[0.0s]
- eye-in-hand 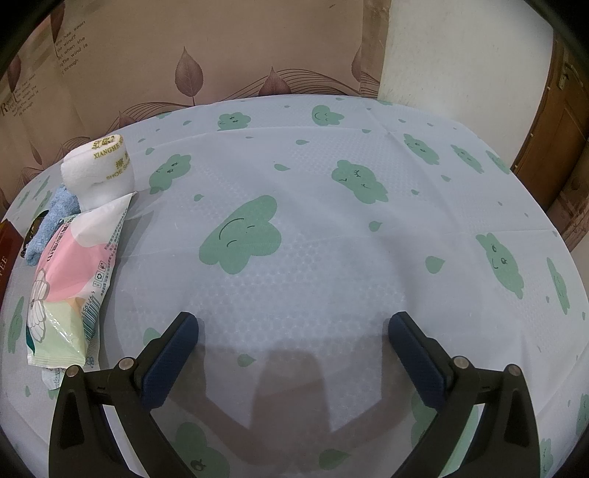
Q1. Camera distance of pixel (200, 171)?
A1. 19.3 cm

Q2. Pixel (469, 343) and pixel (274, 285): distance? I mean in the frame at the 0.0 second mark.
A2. 12.5 cm

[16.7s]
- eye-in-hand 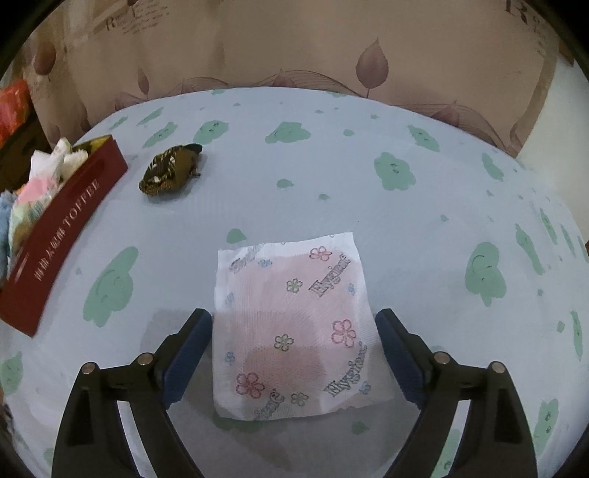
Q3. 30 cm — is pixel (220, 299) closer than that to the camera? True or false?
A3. true

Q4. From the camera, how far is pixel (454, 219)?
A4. 16.3 cm

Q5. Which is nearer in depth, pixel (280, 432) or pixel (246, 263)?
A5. pixel (280, 432)

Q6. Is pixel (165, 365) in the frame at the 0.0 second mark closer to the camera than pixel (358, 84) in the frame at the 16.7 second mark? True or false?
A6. true

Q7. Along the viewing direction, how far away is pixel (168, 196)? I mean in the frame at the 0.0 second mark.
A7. 17.3 cm

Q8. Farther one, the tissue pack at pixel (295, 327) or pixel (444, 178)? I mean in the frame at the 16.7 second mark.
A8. pixel (444, 178)

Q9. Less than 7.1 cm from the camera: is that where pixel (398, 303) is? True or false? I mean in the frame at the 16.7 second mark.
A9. false

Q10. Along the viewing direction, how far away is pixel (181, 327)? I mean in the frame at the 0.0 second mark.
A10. 8.9 cm

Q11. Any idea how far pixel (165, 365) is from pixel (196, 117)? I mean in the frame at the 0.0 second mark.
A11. 33.6 cm

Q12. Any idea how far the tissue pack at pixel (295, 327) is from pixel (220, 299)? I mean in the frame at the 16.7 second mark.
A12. 4.7 cm

